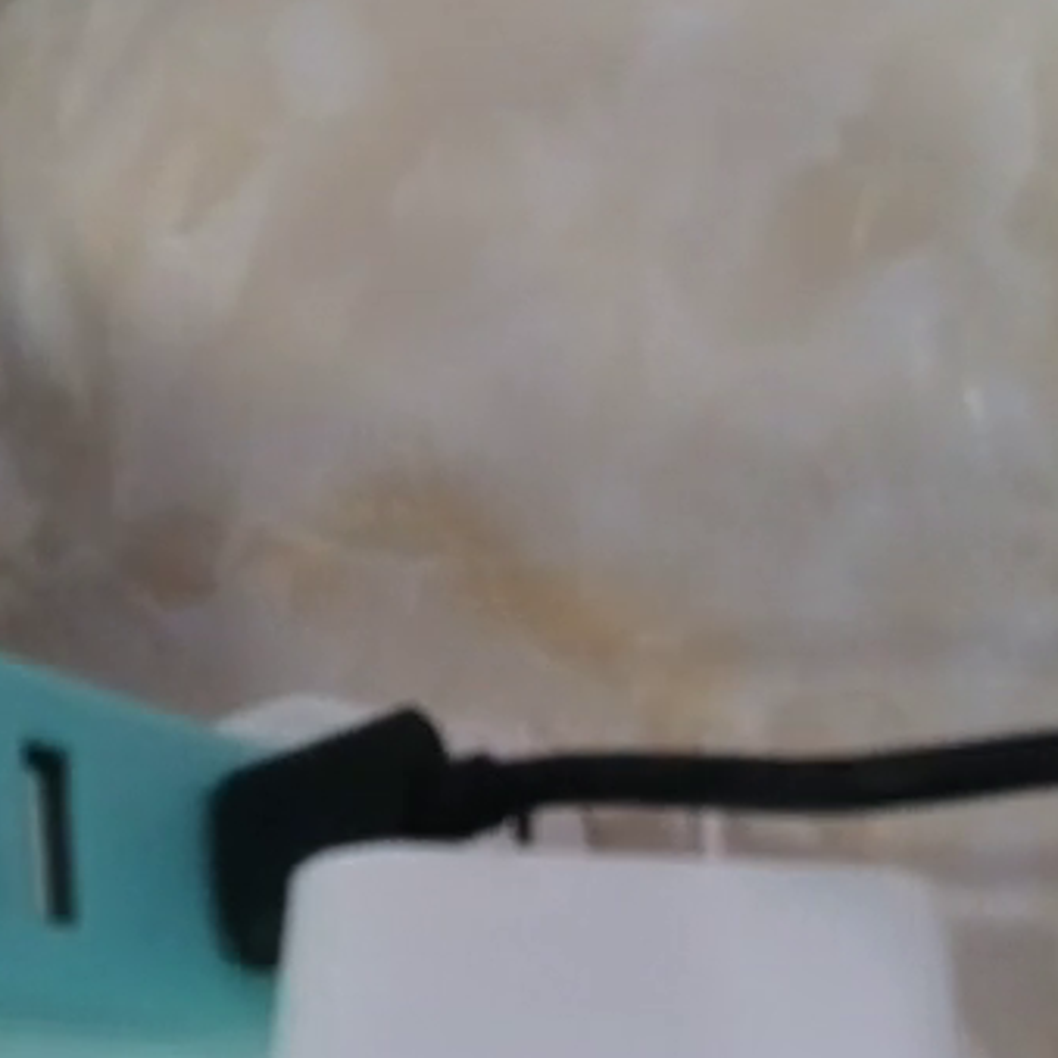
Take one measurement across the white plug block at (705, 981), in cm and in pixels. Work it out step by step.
Physical span ≈ 3.9 cm
Endpoints: (282, 981), (950, 981)
Span in pixels = 950 − 282 = 668 px
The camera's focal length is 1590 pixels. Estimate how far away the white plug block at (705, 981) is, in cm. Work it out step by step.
Distance = focal length × physical span / span in pixels = 1590 × 3.9 / 668 = 9.3 cm
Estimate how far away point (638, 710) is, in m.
0.148
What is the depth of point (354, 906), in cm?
8.9
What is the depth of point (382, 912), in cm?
8.8
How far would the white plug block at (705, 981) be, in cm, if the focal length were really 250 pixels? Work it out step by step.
Distance = focal length × physical span / span in pixels = 250 × 3.9 / 668 = 1.5 cm
